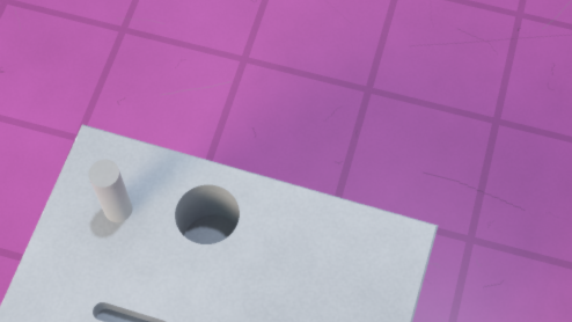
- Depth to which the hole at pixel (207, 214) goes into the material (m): 0.019 metres
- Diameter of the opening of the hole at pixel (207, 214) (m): 0.015 metres
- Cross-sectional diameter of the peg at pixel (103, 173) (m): 0.007 metres
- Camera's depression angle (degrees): 64 deg
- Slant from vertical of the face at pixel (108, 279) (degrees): 90 deg
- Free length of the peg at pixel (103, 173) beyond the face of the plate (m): 0.020 metres
